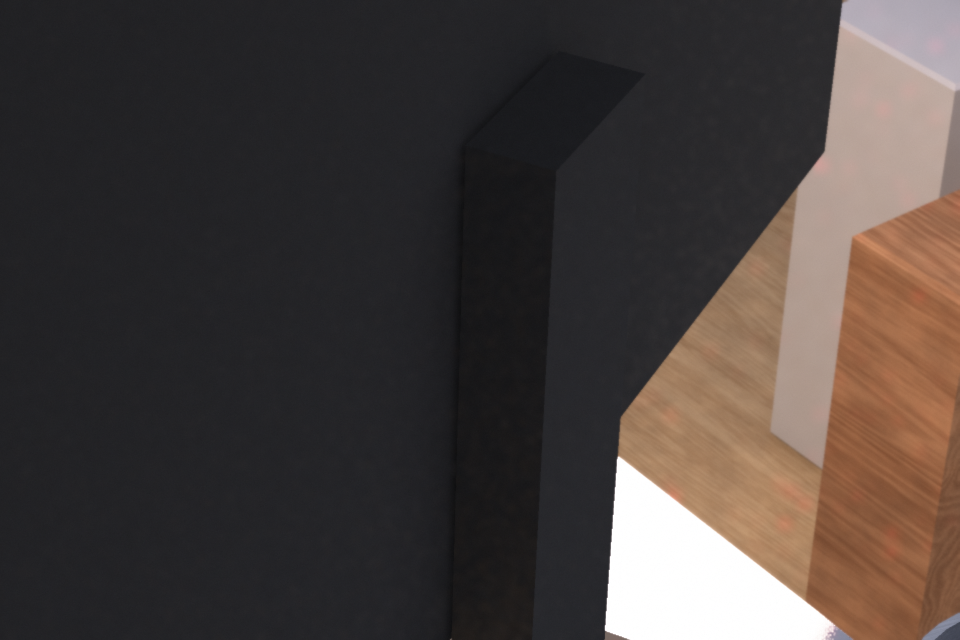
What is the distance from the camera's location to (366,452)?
0.663 m

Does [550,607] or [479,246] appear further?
[550,607]

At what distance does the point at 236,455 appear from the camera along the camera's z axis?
1.951ft

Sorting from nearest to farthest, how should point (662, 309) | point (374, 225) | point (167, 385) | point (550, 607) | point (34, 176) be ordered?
1. point (34, 176)
2. point (167, 385)
3. point (374, 225)
4. point (550, 607)
5. point (662, 309)

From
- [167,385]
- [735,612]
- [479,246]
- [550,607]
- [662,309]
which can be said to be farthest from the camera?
[735,612]

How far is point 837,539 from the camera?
2.085 meters

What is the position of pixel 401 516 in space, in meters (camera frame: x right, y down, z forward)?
(-0.021, 0.052, 0.698)

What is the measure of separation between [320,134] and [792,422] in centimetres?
200.8

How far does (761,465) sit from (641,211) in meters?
1.771

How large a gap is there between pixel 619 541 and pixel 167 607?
0.412m

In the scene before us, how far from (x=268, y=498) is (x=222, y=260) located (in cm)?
7.8

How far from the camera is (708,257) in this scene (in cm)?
88.7

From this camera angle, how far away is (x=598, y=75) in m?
0.692

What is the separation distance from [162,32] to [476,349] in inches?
8.03

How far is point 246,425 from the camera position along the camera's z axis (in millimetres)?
595

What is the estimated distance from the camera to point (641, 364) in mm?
853

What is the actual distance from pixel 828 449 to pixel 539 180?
4.684 feet

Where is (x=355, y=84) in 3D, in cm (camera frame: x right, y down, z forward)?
(-2.8, -5.3, 59.7)

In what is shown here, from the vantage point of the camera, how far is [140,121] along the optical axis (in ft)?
1.682

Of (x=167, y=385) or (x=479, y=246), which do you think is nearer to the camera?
(x=167, y=385)

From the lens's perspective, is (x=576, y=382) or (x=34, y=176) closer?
(x=34, y=176)

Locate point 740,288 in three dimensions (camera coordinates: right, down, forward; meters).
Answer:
(0.275, -0.033, 2.805)

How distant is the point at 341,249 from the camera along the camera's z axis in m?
0.615
